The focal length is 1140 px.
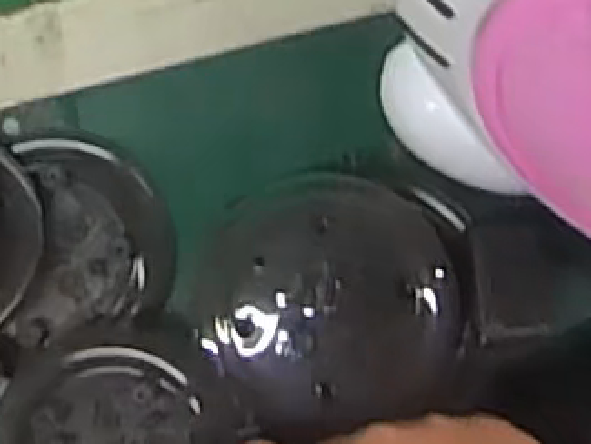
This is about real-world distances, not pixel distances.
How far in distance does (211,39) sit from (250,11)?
1.8 cm

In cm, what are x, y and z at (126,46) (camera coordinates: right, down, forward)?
(-6.4, -6.6, 42.9)

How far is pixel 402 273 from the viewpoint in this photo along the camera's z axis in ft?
1.294

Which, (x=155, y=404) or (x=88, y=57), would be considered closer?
(x=155, y=404)

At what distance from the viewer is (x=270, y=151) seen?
0.422 metres

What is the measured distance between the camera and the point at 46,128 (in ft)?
1.384

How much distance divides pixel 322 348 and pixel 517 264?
75 millimetres

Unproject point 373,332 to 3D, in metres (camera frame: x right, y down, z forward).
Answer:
(0.027, 0.037, 0.391)

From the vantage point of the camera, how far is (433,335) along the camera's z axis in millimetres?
394

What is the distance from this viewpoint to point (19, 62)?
1.412 feet

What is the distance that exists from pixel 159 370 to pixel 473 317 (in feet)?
0.362

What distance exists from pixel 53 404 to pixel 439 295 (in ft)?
0.453

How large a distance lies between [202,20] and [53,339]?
0.427 feet

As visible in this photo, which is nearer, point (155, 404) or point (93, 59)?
point (155, 404)

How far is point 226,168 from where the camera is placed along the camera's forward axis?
1.390ft

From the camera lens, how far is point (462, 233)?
0.400 m

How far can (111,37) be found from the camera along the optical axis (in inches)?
16.90

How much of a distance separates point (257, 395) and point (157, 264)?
0.062m

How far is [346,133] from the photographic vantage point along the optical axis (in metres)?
0.417

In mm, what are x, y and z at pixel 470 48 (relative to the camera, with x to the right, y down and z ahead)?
(45, -45, 297)
